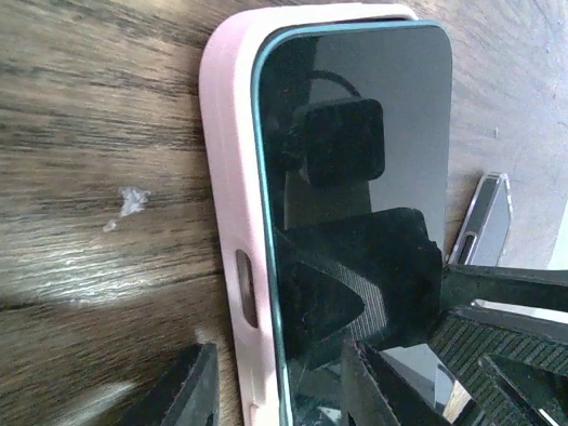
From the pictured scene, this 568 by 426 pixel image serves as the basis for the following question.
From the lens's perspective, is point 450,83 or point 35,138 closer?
point 35,138

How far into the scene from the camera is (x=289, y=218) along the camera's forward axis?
84 millimetres

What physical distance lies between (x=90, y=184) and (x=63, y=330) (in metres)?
0.025

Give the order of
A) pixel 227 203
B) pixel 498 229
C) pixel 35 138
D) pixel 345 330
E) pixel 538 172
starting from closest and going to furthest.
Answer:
pixel 35 138
pixel 227 203
pixel 345 330
pixel 498 229
pixel 538 172

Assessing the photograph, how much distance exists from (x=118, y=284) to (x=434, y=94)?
0.294 feet

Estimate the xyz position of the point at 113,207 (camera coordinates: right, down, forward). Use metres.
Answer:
(-0.029, -0.001, 0.071)

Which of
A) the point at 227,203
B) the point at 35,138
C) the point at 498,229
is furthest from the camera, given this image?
the point at 498,229

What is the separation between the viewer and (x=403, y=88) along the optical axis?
0.333 ft

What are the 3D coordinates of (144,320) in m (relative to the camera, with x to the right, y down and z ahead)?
(-0.027, 0.021, 0.081)

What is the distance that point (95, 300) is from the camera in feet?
0.237

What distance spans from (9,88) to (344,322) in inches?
3.28

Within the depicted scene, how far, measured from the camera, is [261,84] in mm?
73

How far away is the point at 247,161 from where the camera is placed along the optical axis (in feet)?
0.245

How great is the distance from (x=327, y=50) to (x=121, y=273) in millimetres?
56

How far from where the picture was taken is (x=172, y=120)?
0.076 metres

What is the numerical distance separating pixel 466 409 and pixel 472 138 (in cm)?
27.8

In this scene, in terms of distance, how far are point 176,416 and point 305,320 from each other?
0.038m

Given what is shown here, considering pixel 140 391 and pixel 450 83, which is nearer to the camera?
pixel 140 391

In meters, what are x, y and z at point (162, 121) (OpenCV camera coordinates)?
(-0.021, -0.016, 0.074)

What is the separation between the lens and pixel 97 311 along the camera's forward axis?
0.239 feet

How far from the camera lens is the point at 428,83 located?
0.109 metres

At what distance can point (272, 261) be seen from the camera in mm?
83
